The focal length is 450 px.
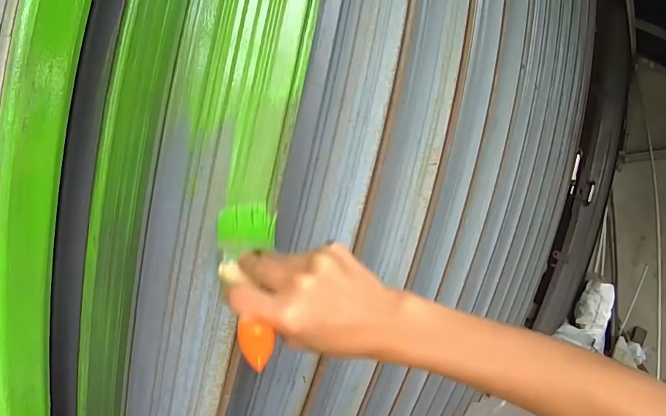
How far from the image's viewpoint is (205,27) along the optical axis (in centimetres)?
36.5

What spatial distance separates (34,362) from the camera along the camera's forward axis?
0.720 feet

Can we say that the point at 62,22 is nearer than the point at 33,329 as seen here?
Yes

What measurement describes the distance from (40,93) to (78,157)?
0.085 metres

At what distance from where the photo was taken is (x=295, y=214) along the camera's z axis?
514mm

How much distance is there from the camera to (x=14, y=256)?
0.196 m

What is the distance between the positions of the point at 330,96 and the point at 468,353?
32.2cm

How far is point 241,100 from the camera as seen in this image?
38.2 centimetres

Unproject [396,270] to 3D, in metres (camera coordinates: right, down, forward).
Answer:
(0.096, 0.091, 0.664)

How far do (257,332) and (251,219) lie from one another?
0.147 metres

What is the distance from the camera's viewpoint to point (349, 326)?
0.278 metres

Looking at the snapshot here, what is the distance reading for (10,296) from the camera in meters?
0.197

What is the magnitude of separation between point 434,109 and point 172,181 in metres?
0.396

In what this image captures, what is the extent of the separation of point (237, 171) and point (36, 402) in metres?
0.252

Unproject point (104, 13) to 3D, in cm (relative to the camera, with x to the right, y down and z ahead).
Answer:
(-14.1, -13.7, 25.2)

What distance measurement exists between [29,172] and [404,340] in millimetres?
241

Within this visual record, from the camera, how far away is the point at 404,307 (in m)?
0.289

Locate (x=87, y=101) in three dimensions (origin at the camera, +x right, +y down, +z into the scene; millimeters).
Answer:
(-156, -76, 259)

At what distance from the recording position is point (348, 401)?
69.2cm
